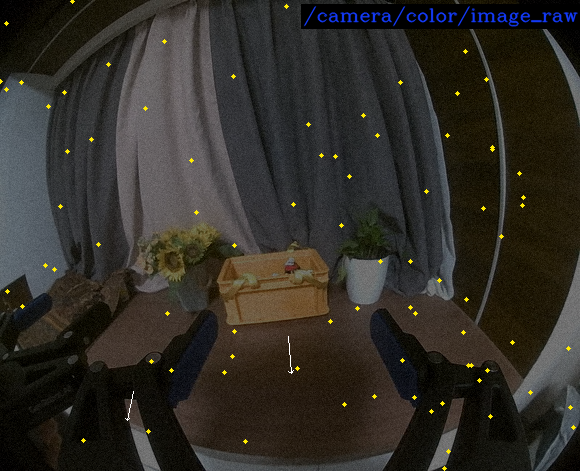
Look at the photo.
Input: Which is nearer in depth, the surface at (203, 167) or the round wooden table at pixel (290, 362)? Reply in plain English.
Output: That would be the round wooden table at pixel (290, 362).
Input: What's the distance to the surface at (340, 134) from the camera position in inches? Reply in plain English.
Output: 25.5 inches or so.
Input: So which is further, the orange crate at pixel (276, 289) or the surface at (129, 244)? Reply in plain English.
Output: The surface at (129, 244), it's more distant.
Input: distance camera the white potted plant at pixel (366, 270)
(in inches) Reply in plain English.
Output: That's 23.4 inches.
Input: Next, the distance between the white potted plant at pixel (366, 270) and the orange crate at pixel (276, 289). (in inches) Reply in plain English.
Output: Just about 9.9 inches.
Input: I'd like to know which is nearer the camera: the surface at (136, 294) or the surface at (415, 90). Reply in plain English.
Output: Pretty sure it's the surface at (415, 90).
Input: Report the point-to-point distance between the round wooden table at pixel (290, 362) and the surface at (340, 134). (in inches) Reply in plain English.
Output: Around 26.6 inches, point to point.
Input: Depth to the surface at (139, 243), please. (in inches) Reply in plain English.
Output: 21.8 inches or so.
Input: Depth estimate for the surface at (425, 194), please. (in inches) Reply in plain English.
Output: 21.4 inches, roughly.
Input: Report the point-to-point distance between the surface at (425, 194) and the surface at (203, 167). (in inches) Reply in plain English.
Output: 26.9 inches or so.
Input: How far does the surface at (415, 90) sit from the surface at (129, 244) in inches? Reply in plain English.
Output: It's about 45.9 inches.
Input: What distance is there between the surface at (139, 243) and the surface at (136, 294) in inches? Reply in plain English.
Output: Around 14.2 inches, point to point.
